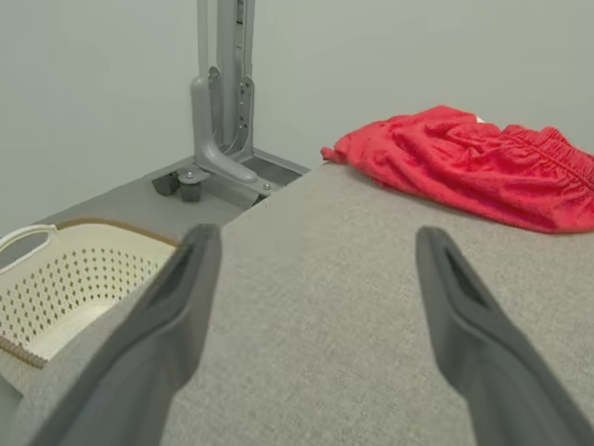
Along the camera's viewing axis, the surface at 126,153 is 89.2 cm out.
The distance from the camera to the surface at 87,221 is 71.8 cm.
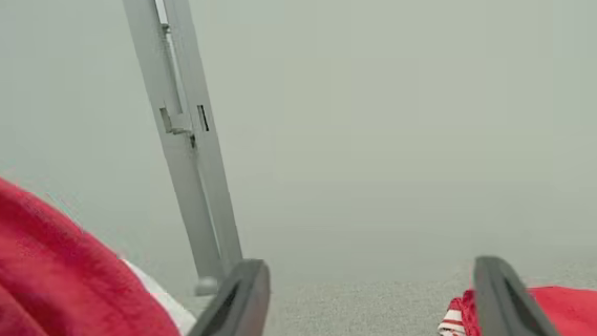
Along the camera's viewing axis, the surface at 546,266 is 44.9 cm out.
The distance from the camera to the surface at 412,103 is 71.3 cm.
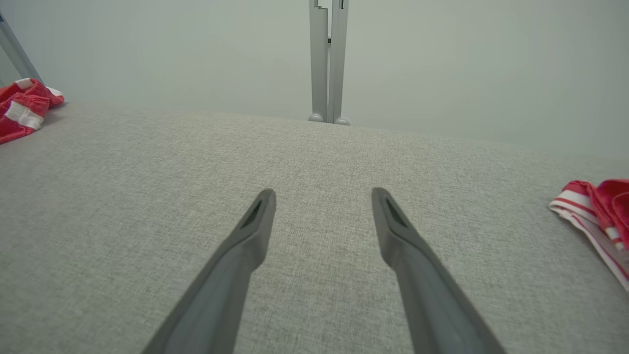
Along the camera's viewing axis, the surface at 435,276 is 6.7 cm out.
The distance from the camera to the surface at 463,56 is 46.3 cm.
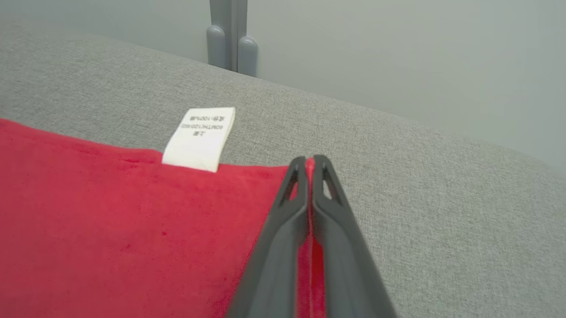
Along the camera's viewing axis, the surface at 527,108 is 52.2 cm out.
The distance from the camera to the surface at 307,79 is 59.2 cm.
